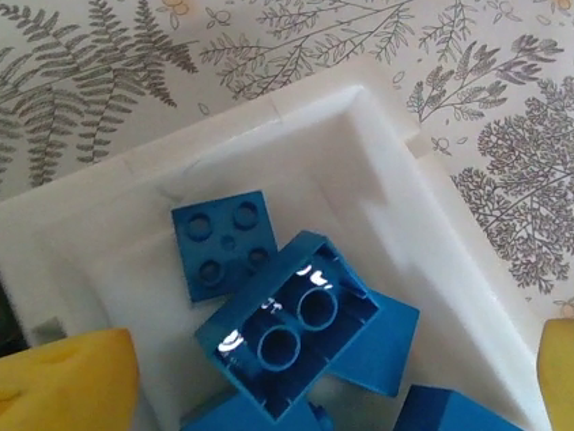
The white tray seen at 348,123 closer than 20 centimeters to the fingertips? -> Yes.
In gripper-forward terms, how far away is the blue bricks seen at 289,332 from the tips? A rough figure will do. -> 5 centimeters.
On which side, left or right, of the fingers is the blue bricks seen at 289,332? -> Left.
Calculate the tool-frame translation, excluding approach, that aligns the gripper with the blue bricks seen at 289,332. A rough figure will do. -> 1 centimeter left, 4 centimeters down.
